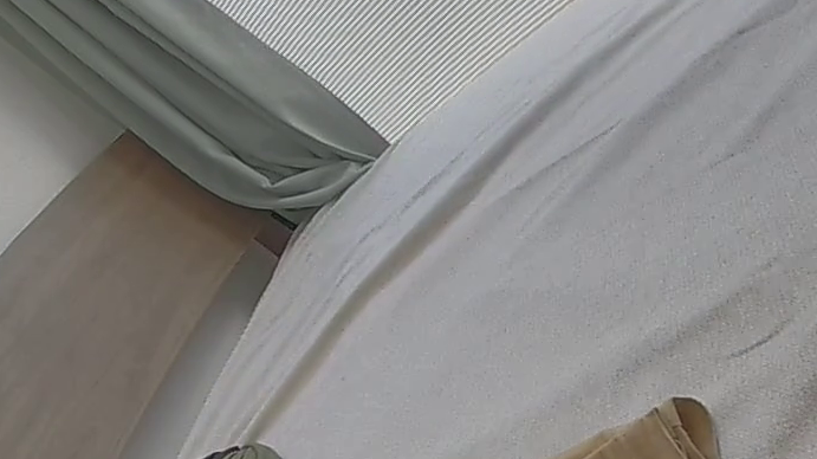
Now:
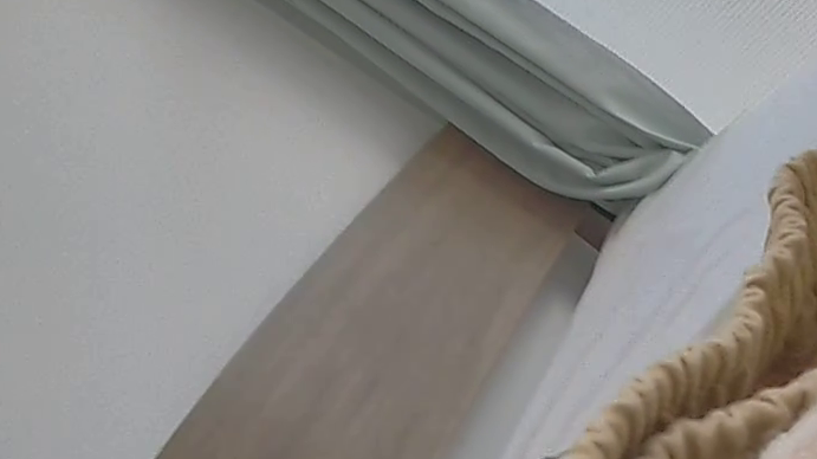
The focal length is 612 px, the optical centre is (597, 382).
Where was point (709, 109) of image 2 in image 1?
[387, 120]
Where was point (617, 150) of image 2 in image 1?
[295, 161]
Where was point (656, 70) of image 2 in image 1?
[337, 82]
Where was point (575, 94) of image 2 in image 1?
[253, 104]
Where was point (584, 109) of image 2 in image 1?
[263, 119]
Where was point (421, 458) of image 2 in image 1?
out of view
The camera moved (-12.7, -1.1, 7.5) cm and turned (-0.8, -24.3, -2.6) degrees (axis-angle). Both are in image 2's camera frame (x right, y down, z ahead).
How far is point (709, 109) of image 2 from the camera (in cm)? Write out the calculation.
In image 1: (387, 120)
Lens distortion: too large to triangulate
Estimated depth ≈ 128.6 cm
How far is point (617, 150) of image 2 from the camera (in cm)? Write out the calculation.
In image 1: (295, 161)
Lens distortion: too large to triangulate
Estimated depth ≈ 130.6 cm
